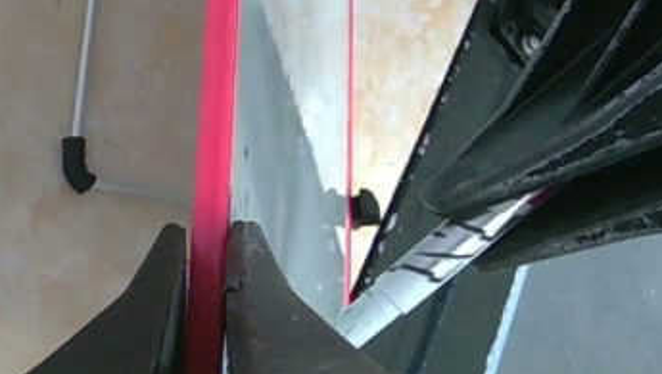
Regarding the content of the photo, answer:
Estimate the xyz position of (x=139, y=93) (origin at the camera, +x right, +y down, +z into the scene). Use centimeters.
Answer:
(-9.4, -4.6, 39.4)

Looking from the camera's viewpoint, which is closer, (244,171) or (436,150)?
(244,171)

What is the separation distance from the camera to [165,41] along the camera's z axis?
409mm

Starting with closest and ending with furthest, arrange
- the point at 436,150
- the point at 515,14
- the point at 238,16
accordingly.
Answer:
the point at 238,16 < the point at 436,150 < the point at 515,14

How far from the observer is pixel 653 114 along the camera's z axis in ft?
0.526

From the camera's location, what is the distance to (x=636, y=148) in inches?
6.54

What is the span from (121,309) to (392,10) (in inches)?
18.40

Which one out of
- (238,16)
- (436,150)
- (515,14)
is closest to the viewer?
(238,16)

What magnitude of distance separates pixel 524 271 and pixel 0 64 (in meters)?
0.391

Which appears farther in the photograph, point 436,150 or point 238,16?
point 436,150

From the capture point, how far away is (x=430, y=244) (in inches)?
7.42

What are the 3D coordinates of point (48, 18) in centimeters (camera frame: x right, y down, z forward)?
(-12.9, -7.7, 36.3)

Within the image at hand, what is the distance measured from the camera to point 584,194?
7.06 inches

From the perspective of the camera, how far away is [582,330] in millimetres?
645

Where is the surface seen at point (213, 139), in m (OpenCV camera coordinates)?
(-0.020, -0.008, 0.142)

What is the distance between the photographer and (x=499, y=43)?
625 mm

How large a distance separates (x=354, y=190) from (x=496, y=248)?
305mm

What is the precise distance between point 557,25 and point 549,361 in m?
0.452

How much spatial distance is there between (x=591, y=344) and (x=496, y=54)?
0.738 ft

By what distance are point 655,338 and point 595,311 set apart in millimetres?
90

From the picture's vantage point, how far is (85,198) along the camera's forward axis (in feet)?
1.200

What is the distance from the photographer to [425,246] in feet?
0.621
